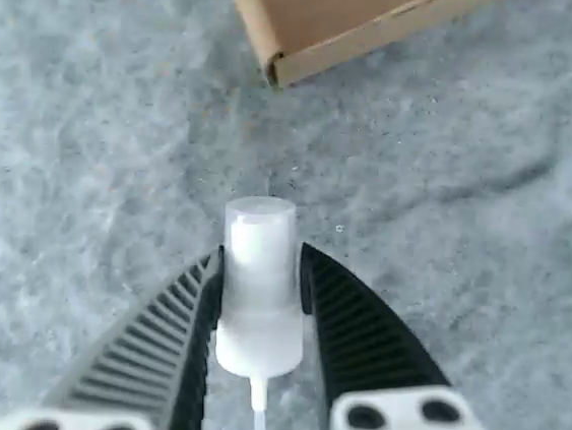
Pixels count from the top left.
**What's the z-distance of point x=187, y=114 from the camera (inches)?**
6.1

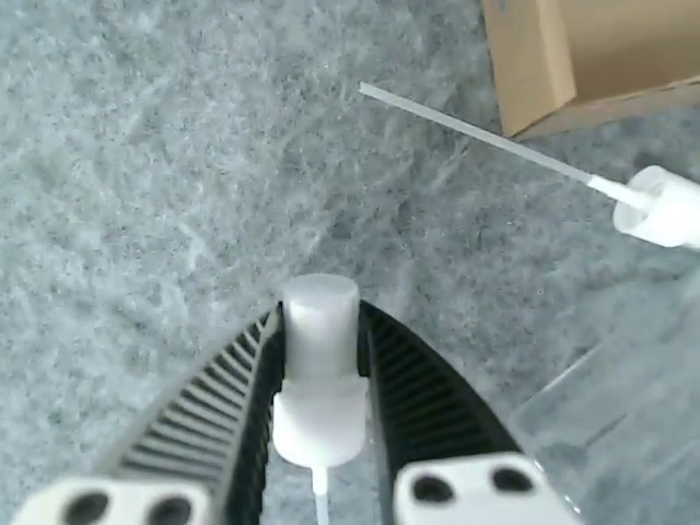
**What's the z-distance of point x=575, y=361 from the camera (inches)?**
6.5

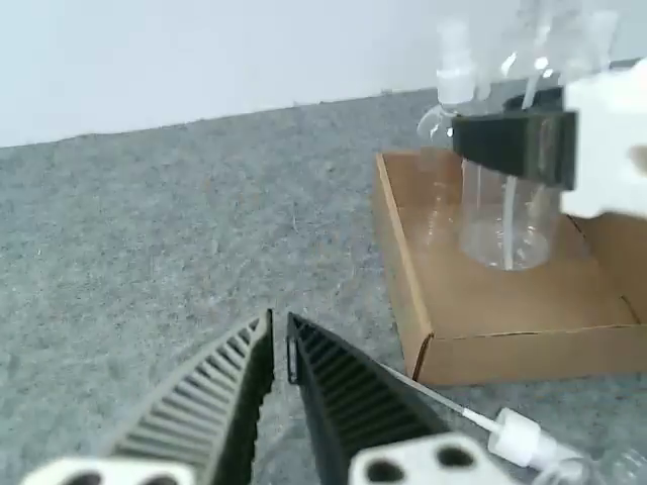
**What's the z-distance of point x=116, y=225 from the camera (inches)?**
15.6

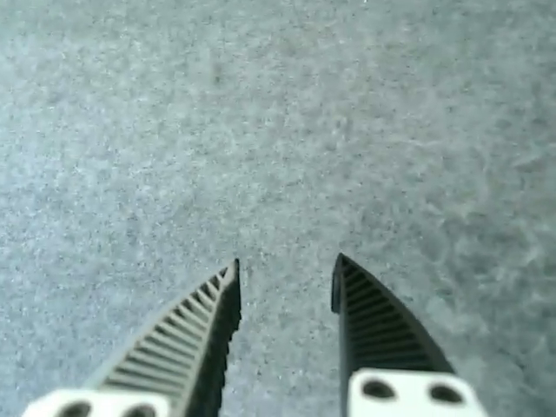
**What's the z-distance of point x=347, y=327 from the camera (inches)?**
3.8

